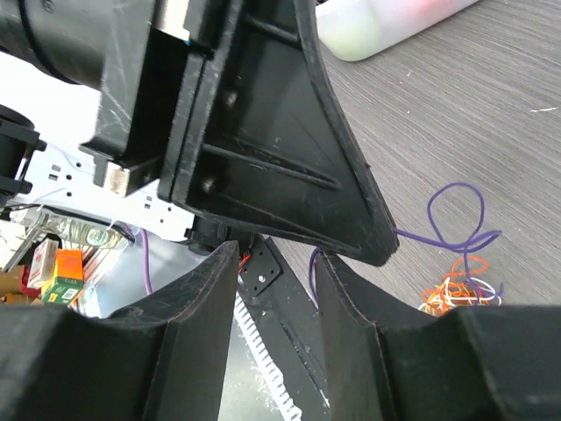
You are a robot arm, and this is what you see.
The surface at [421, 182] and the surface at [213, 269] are 406 millimetres apart.
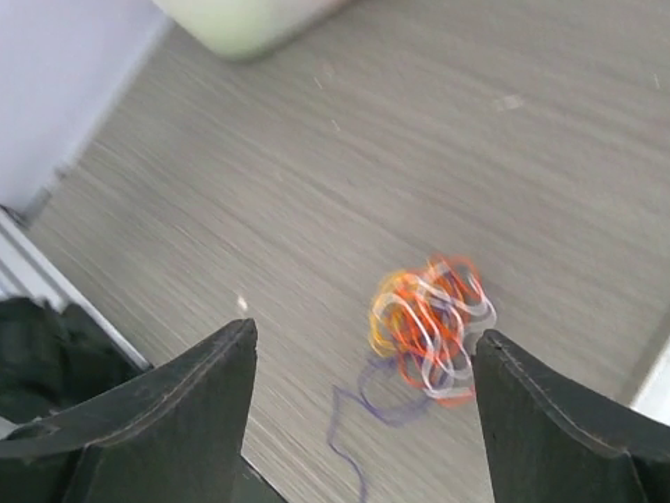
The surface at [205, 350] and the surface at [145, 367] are 445 millimetres apart.
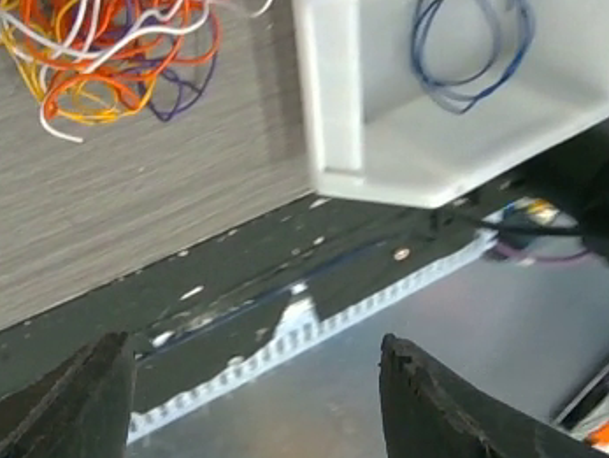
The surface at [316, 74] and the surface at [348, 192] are 68 millimetres apart.
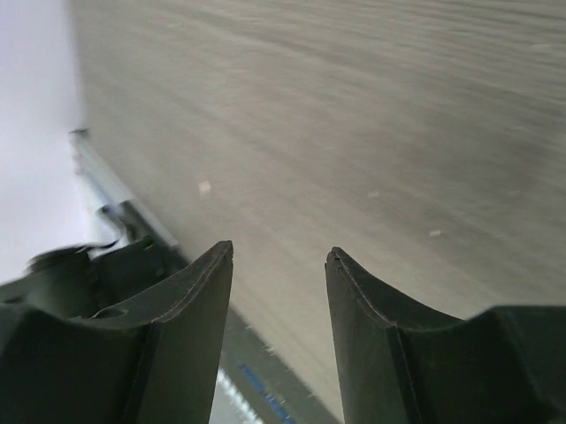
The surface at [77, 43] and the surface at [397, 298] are 512 millimetres apart.
